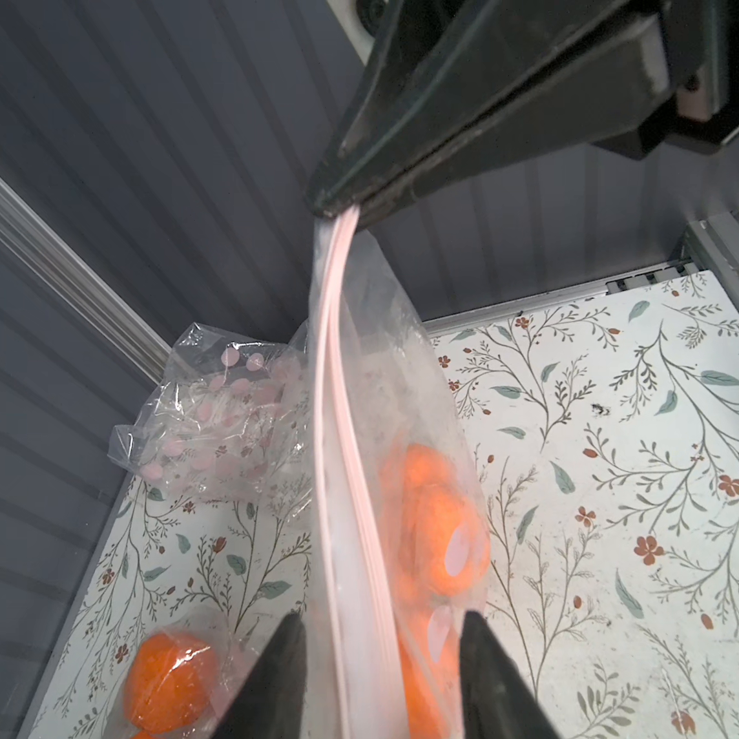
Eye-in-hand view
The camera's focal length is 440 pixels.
Q: Give the depth of the orange at pixel (174, 671) relative to the camera. A rough figure will do. Say it as you would aloud.
A: Thirty-three centimetres
Q: Would you say the orange at pixel (174, 671) is wider than 3 centimetres? (Y/N)
A: Y
